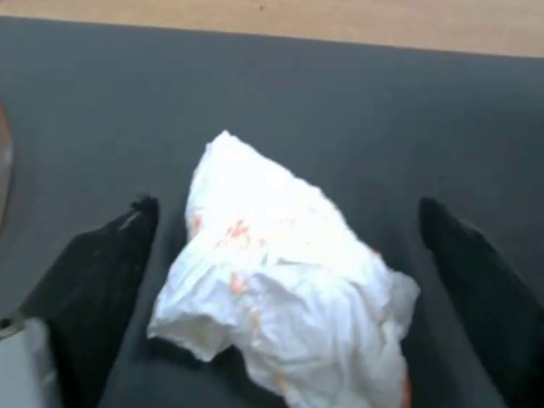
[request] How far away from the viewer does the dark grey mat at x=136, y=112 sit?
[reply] Somewhere near 0.167 meters.
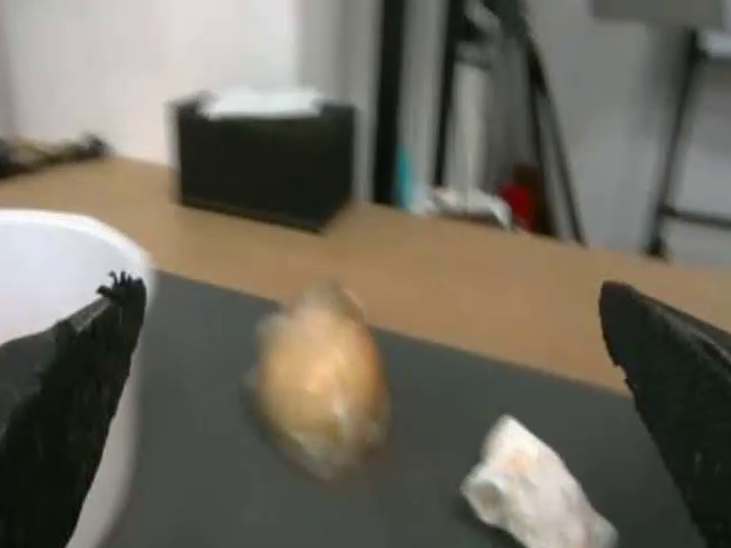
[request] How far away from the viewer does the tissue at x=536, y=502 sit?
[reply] Somewhere near 0.286 meters.
